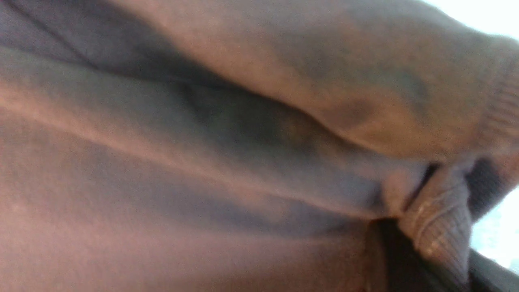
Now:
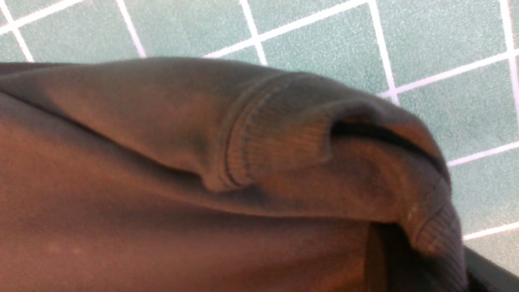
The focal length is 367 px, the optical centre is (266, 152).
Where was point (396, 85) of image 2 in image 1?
out of view
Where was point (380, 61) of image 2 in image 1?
out of view
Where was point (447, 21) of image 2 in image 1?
out of view
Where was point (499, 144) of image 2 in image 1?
out of view
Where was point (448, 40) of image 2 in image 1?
out of view
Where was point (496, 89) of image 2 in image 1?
out of view
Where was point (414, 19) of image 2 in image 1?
out of view
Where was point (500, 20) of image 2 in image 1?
out of view
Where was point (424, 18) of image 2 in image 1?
out of view
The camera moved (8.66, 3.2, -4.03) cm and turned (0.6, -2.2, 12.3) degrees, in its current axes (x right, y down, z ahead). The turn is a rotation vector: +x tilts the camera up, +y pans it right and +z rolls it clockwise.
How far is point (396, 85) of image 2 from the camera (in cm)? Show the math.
Match in image 1: out of view, so can't triangulate
Depth ≈ 18.7 cm
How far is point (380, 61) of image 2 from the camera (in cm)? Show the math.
Match in image 1: out of view, so can't triangulate
Depth ≈ 18.4 cm
